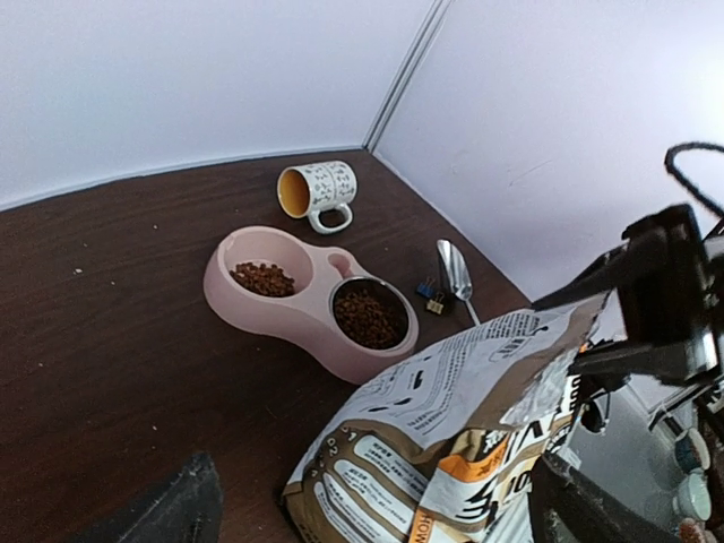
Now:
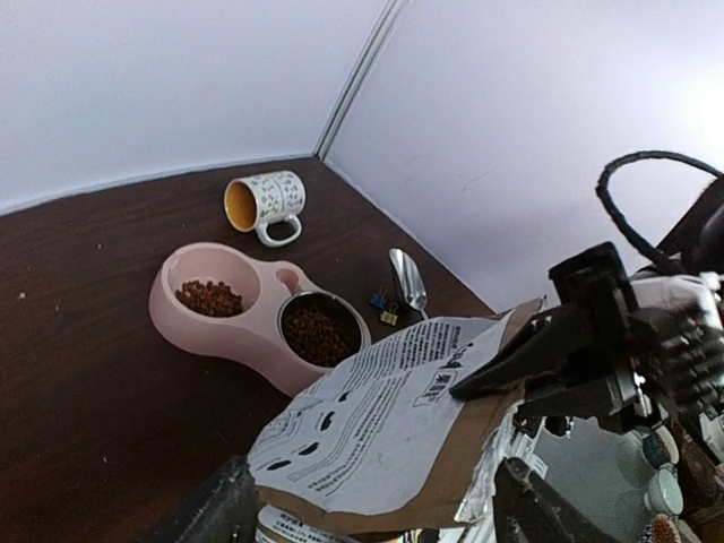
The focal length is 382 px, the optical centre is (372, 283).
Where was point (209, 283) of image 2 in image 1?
[262, 265]
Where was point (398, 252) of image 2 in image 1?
[446, 244]
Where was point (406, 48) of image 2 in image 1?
[454, 44]
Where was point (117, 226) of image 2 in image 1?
[172, 209]
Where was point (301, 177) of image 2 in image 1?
[352, 167]
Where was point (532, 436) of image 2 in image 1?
[569, 428]
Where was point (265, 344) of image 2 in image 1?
[316, 325]
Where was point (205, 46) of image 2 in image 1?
[259, 39]
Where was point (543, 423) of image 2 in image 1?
[579, 418]
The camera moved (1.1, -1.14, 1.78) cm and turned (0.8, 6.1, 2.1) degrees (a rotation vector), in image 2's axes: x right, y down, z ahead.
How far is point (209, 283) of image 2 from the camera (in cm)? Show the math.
Same point in image 1: (262, 265)
Lens distortion: too large to triangulate
Depth ≈ 49.9 cm
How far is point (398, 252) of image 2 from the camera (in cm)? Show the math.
Same point in image 1: (446, 244)
Lens distortion: small
Corrected for the turn = (446, 244) rotated by (-0.8, -6.1, -2.1) degrees = (403, 248)
Parallax in x = 403 − 398 = 5 px, too small to triangulate
Depth ≈ 65.9 cm
